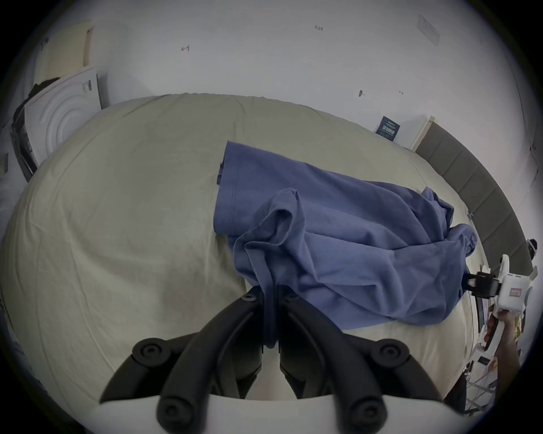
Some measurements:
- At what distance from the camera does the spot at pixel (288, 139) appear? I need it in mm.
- 325mm
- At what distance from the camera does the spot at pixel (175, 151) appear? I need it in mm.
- 229mm
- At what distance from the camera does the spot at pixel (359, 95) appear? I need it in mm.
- 655mm
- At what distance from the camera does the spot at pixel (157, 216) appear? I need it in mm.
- 153mm
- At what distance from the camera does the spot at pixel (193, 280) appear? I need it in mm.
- 124mm
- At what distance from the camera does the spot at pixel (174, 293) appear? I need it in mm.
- 112mm
